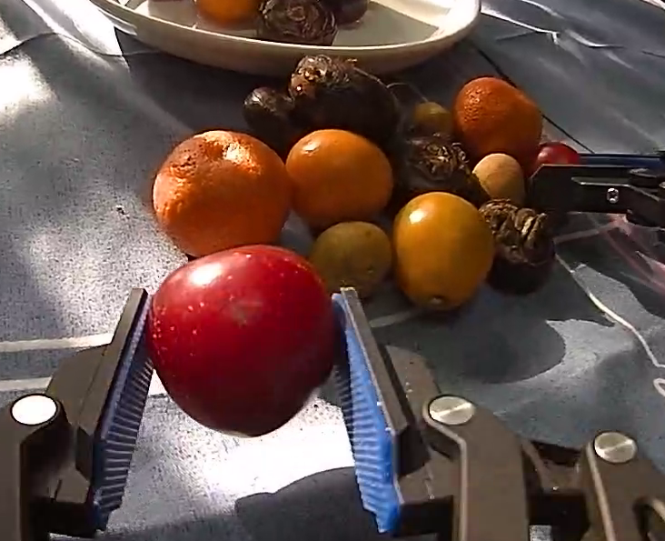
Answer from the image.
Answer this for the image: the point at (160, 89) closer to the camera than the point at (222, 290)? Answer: nope
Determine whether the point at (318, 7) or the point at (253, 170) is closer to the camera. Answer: the point at (253, 170)
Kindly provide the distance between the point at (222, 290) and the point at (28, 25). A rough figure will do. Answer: 22cm
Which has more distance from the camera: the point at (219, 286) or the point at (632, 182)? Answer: the point at (632, 182)
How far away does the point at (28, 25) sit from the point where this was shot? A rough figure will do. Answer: 23cm
